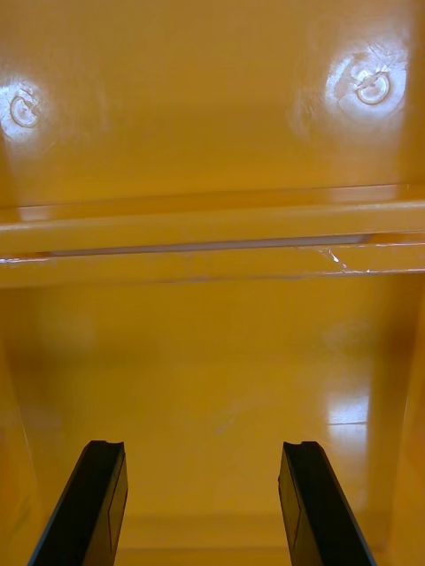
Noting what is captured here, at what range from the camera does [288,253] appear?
0.167 meters

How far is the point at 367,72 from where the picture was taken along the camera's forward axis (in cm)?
20.1

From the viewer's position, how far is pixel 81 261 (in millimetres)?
170

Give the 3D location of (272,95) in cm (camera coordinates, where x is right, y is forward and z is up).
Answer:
(4.0, 20.5, 11.1)

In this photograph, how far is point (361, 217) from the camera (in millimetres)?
162

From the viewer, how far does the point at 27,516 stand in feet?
0.934

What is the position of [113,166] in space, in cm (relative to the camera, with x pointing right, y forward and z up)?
(-5.7, 21.8, 7.3)

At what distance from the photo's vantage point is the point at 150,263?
0.170 metres

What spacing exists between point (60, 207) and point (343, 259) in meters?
0.168

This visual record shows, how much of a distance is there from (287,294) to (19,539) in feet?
0.929

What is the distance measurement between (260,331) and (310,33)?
0.606 ft

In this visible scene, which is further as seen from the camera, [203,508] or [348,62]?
[203,508]

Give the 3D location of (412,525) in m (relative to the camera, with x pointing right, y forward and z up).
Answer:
(0.163, 0.272, -0.192)

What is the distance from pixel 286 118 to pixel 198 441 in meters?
0.242

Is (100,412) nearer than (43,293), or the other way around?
(43,293)

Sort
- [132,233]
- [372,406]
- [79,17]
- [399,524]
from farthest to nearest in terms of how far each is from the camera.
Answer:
[399,524], [372,406], [79,17], [132,233]

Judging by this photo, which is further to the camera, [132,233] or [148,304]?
[148,304]

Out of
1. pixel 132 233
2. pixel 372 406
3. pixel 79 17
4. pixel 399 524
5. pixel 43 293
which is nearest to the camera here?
pixel 132 233

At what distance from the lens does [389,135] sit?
0.211 metres

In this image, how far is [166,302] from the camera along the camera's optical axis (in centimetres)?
24.4

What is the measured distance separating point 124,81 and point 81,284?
0.123 m

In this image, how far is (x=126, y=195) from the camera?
8.78 inches

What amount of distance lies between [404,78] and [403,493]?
0.303 m
